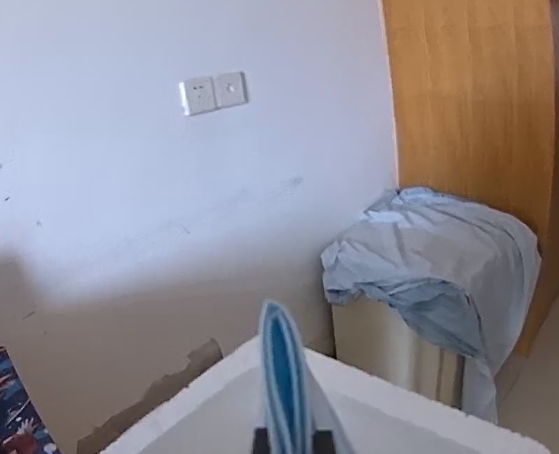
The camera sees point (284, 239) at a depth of 1.23 meters.
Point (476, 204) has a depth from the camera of 1.35 meters.
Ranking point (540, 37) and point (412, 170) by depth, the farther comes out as point (412, 170).
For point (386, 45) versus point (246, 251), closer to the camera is point (246, 251).
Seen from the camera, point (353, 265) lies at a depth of 1.23 meters.
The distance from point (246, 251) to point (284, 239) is 0.14 meters.
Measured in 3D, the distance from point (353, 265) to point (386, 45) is 0.81 meters.
